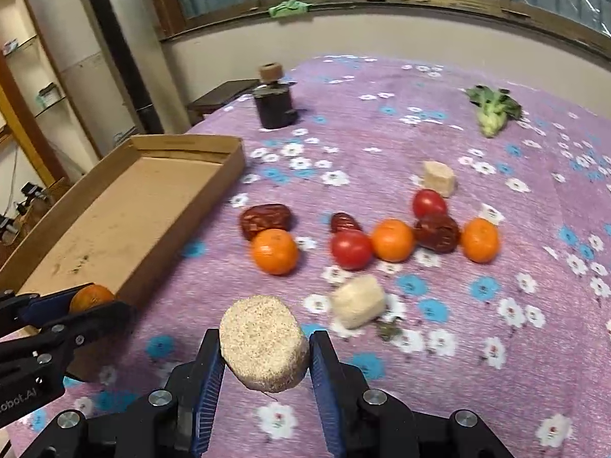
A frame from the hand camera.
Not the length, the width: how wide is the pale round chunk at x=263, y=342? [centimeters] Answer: 2.8 cm.
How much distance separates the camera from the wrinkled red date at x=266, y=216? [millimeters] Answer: 262 mm.
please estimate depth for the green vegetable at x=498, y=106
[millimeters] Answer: 315 mm.
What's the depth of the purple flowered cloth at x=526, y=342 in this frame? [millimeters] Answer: 152 mm.
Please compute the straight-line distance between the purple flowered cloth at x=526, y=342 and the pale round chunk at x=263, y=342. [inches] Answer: 7.4 in.
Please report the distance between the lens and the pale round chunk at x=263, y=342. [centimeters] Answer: 10.3 cm.
